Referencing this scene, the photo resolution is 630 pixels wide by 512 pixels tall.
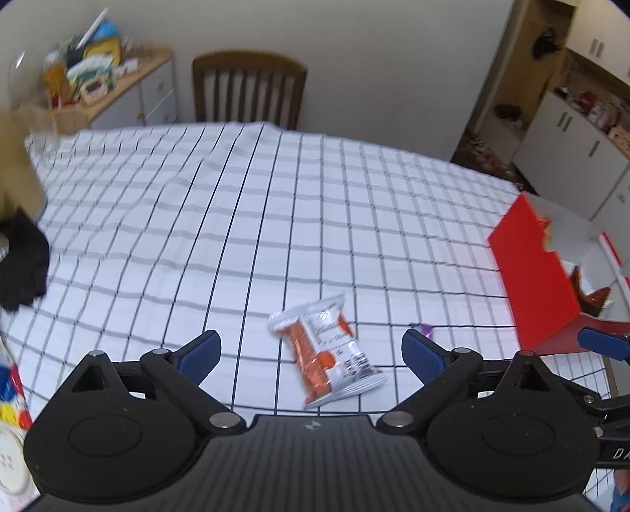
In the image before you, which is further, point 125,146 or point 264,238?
point 125,146

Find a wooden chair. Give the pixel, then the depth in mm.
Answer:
[248,91], 898 mm

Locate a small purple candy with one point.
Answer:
[423,329]

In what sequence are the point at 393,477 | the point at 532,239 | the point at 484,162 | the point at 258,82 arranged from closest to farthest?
the point at 393,477 → the point at 532,239 → the point at 258,82 → the point at 484,162

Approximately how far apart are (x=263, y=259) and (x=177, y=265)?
0.09 m

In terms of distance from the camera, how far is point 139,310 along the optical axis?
9.55 inches

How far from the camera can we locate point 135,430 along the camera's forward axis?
0.159 feet

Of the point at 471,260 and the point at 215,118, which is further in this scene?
the point at 215,118

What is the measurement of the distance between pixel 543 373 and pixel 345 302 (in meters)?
0.22

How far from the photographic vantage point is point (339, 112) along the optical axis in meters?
1.01

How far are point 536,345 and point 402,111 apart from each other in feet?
3.35

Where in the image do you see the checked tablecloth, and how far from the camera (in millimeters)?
(276, 221), 340 millimeters

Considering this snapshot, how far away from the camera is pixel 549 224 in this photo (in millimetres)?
328

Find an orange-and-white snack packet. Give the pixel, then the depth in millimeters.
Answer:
[327,353], 224 millimeters

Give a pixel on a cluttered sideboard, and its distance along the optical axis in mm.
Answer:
(130, 91), 559 mm

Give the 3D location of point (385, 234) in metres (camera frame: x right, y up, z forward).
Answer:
(0.090, 0.034, 0.353)

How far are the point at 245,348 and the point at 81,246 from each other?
238 millimetres

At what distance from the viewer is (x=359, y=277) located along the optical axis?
1.011ft

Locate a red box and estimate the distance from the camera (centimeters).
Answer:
(532, 276), 27.9 centimeters

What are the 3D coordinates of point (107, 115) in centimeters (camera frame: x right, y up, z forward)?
(-46.1, 33.3, 48.5)

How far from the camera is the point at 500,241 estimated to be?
1.155 ft

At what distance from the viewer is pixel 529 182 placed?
1754mm

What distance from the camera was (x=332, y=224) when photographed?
1.149 feet
